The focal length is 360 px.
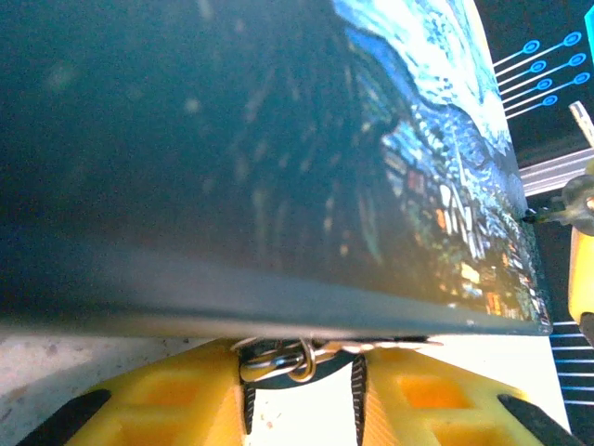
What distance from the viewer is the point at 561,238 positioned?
60.2 centimetres

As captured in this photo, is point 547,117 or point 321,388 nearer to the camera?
point 321,388

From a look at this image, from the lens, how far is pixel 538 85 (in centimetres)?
49.3

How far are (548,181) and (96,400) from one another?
75.1cm

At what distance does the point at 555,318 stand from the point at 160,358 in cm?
66.0

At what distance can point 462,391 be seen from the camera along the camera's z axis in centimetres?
6.4

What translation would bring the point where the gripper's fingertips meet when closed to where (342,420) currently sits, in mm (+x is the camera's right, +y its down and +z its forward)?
(16, 41, 43)

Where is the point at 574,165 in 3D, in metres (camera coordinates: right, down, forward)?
(0.472, -0.096, 0.606)

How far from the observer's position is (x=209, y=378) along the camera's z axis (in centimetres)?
6.9

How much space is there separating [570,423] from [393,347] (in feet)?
2.027

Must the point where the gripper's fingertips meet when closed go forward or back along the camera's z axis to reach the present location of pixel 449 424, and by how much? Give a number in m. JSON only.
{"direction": "back", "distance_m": 0.036}

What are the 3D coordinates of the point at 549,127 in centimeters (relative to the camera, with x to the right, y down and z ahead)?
(39.7, -14.8, 56.0)

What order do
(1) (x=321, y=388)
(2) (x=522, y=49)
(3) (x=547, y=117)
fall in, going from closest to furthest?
(1) (x=321, y=388)
(2) (x=522, y=49)
(3) (x=547, y=117)

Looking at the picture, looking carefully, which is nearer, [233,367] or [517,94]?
[233,367]

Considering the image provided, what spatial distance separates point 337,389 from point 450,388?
7.9cm

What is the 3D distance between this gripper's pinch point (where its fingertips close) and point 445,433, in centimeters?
4.2

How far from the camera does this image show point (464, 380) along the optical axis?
2.64 inches

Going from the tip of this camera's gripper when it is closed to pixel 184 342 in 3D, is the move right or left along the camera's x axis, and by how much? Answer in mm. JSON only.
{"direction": "left", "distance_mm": 31}

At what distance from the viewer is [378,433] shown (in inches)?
2.49

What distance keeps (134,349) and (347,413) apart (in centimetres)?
9.1

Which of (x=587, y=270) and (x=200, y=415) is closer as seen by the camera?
(x=200, y=415)

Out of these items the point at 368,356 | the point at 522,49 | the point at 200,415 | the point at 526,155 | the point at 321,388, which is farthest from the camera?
the point at 526,155

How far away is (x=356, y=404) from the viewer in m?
0.085

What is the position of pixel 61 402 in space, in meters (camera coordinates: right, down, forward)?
(-0.048, 0.037, 0.073)

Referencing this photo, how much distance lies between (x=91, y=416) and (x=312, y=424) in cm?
8.6

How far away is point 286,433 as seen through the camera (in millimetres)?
115

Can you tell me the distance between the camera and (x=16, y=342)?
70mm
